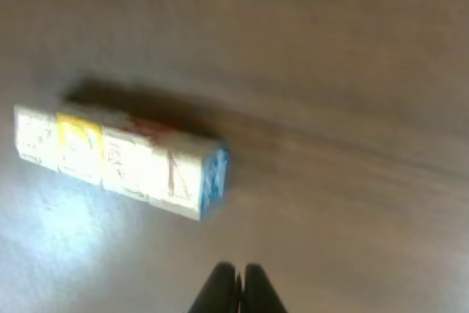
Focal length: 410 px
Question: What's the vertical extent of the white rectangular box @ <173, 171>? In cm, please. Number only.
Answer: 3

